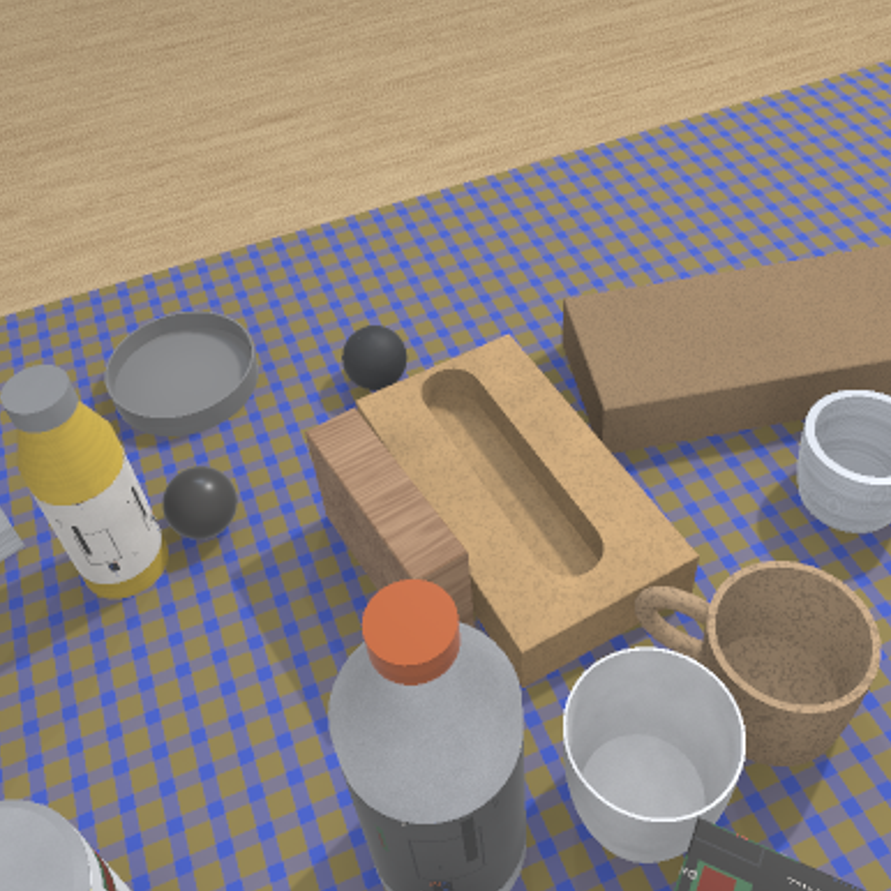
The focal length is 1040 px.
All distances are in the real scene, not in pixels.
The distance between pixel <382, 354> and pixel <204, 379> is 12.1 cm.
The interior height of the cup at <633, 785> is 6.7 cm.
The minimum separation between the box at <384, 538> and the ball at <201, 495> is 4.7 cm.
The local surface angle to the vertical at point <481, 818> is 0°.
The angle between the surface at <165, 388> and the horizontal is 0°.
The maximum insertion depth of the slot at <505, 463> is 2.3 cm.
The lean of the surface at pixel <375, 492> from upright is 90°.
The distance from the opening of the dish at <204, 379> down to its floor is 1.3 cm.
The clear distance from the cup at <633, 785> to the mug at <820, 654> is 0.9 cm.
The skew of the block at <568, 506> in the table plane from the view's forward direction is 24°.
